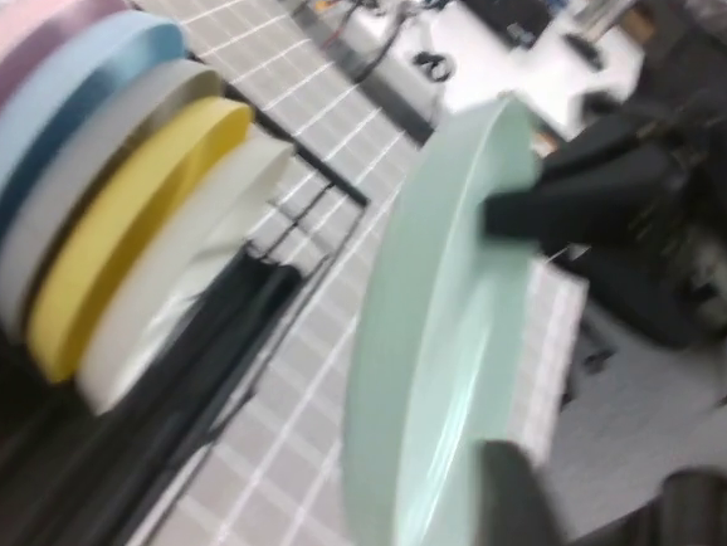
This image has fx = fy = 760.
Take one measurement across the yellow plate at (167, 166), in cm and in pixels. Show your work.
Actual span ≈ 16.5 cm
Edge pixels: (33, 355), (221, 98)
Span in pixels = √((221 − 33)² + (355 − 98)²) = 318 px
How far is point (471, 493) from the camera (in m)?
0.356
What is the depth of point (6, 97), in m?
0.364
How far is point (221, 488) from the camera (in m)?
0.489
